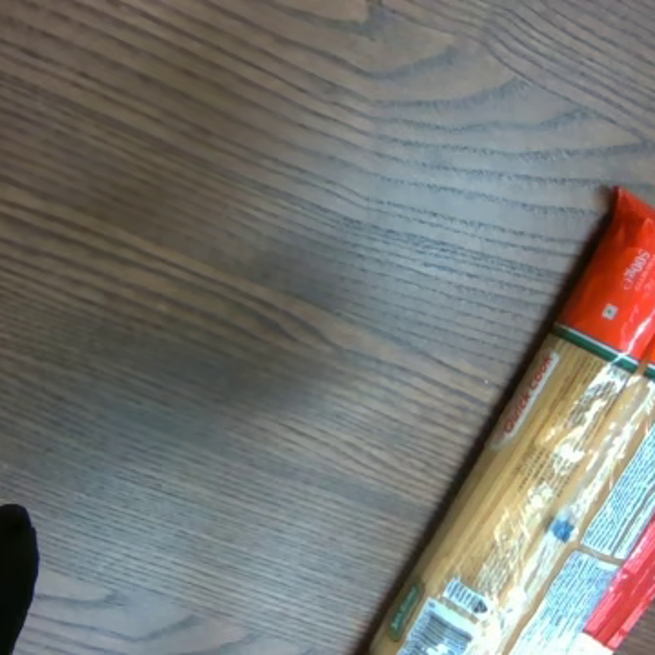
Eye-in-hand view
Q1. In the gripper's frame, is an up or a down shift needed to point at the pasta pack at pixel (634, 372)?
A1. The gripper should go down.

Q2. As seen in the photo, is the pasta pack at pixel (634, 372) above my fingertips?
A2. Yes.

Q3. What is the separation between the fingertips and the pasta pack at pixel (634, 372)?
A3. It's 20 cm.

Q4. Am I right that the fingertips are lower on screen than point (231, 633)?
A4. No.

